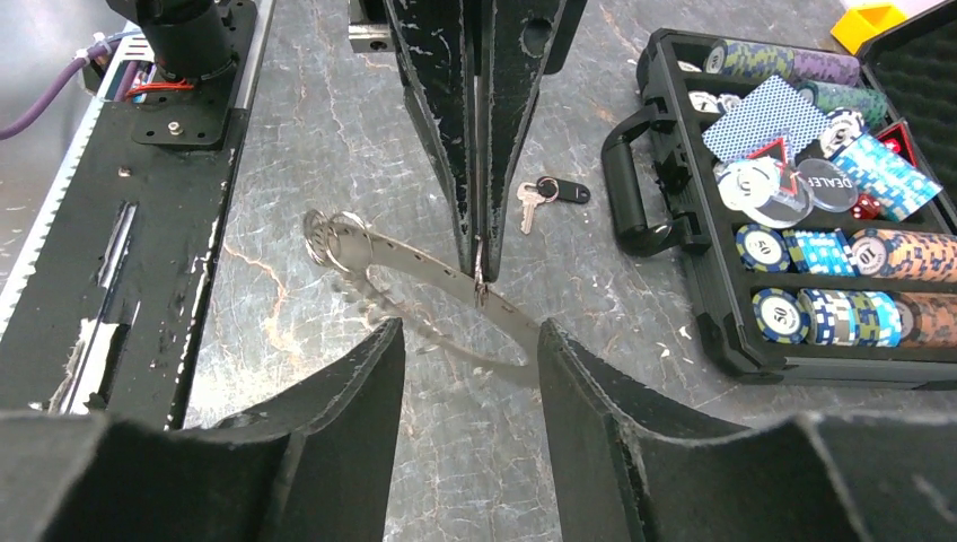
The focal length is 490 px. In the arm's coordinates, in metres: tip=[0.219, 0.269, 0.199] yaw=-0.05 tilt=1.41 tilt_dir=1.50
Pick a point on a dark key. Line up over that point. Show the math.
Dark key: at (572, 192)
Going straight down, the gripper lands at: (435, 445)
Error right in the image ≈ 0.111 m
Error up in the image ≈ 0.211 m
Image right, in the arm's axes = (cos(yaw), sin(yaw)) = (cos(-0.05), sin(-0.05)) = (0.999, -0.050)
Image up, in the arm's axes = (-sin(yaw), cos(yaw)) = (0.050, 0.999)
Move = error right × image right + error up × image up = 0.111 × (0.999, -0.050) + 0.211 × (0.050, 0.999) = (0.121, 0.205) m
New position = tip + move = (0.219, 0.269) + (0.121, 0.205) = (0.340, 0.474) m
Distance to move = √(0.121² + 0.205²) = 0.238 m
Lined up to begin with (within 0.02 m)? 0.238 ≥ 0.02, so no
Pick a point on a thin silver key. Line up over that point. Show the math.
Thin silver key: at (529, 197)
Going straight down, the gripper lands at: (435, 445)
Error right in the image ≈ 0.073 m
Error up in the image ≈ 0.205 m
Image right, in the arm's axes = (cos(yaw), sin(yaw)) = (cos(-0.05), sin(-0.05)) = (0.999, -0.050)
Image up, in the arm's axes = (-sin(yaw), cos(yaw)) = (0.050, 0.999)
Move = error right × image right + error up × image up = 0.073 × (0.999, -0.050) + 0.205 × (0.050, 0.999) = (0.083, 0.201) m
New position = tip + move = (0.219, 0.269) + (0.083, 0.201) = (0.302, 0.470) m
Distance to move = √(0.083² + 0.201²) = 0.217 m
Lined up to begin with (within 0.02 m)? 0.217 ≥ 0.02, so no
